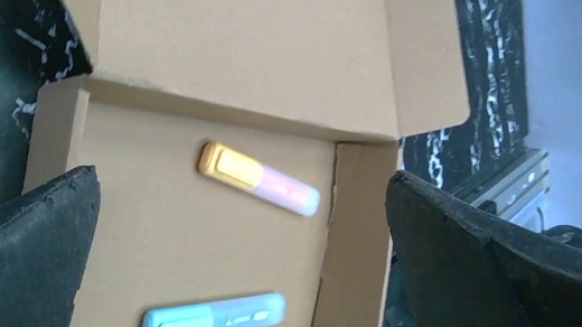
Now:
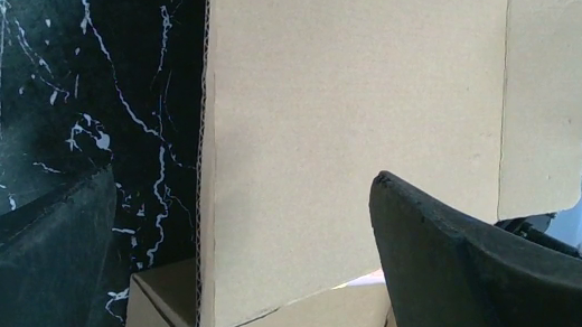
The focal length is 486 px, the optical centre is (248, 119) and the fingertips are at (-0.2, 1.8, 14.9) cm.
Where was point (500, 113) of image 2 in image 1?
[387, 41]
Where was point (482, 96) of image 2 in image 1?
[366, 22]
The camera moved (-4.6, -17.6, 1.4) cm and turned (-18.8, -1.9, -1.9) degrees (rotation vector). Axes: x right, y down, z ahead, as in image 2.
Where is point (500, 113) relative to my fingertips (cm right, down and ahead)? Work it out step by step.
In image 1: (387, 41)
Lens distortion: small
With the camera's turn undone = (387, 41) rotated by (18.8, 1.9, 1.9) degrees = (428, -135)
Disparity in y = -135 − 113 = -248 px
Pixels from centre = -135 − 119 = -254 px
Depth = (focal length × move down − pixels from centre × move ahead) / disparity = (486 × (-17.6) − (-254) × 1.4) / (-248) = (-8553.6 − (-355.6)) / (-248) = -8198 / (-248) = 33.1 cm
Right of the camera ≈ 17.4 cm
Down from the camera ≈ -0.4 cm
Offset = (right, down, depth) − fingertips = (17.4, -0.4, 33.1) − (-0.2, 1.8, 14.9) = (17.6, -2.2, 18.2) cm
Between the fingers? no
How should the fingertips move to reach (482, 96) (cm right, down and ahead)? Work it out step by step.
In image 1: (366, 22)
Lens distortion: small
With the camera's turn undone = (366, 22) rotated by (18.8, 1.9, 1.9) degrees = (407, -159)
Disparity in y = -159 − 96 = -255 px
Pixels from centre = -159 − 119 = -278 px
Depth = (focal length × move down − pixels from centre × move ahead) / disparity = (486 × (-17.6) − (-278) × 1.4) / (-255) = (-8553.6 − (-389.2)) / (-255) = -8164.4 / (-255) = 32.0 cm
Right of the camera ≈ 15.6 cm
Down from the camera ≈ -1.5 cm
Offset = (right, down, depth) − fingertips = (15.6, -1.5, 32.0) − (-0.2, 1.8, 14.9) = (15.8, -3.3, 17.1) cm
Between the fingers? no
